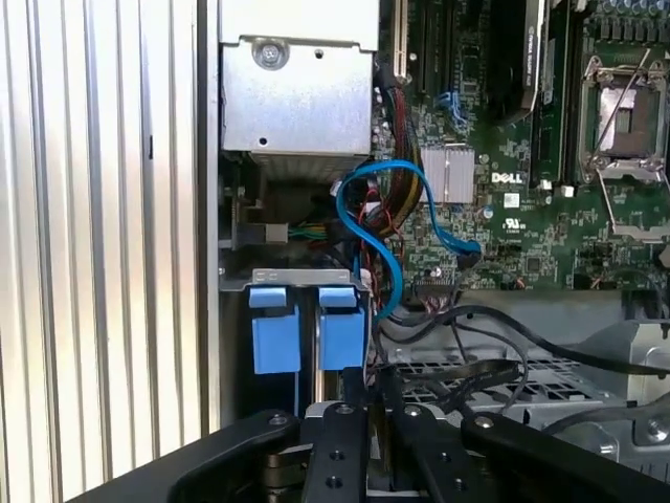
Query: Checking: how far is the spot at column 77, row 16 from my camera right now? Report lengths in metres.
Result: 0.307 metres
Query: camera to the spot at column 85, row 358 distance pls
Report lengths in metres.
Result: 0.325 metres
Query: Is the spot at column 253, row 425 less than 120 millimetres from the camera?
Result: yep
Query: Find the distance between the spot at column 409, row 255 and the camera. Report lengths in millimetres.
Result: 331 millimetres
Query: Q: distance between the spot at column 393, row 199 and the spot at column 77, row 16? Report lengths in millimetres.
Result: 274 millimetres
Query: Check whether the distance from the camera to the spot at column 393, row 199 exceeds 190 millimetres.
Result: yep
